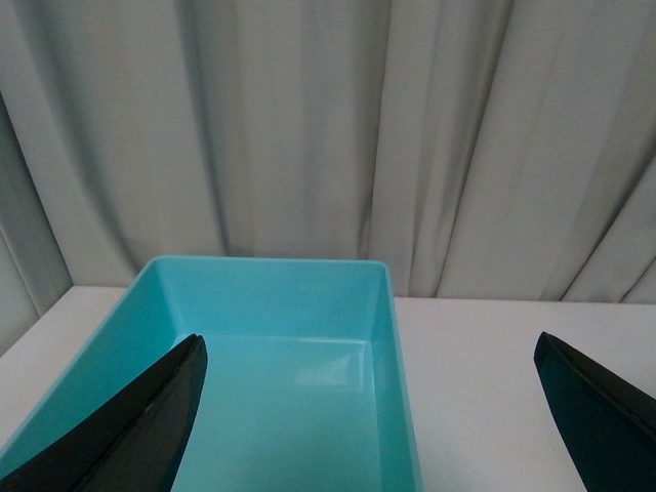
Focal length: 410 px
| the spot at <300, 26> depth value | 347 mm |
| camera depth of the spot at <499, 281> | 508 mm |
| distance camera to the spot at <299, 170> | 424 mm |
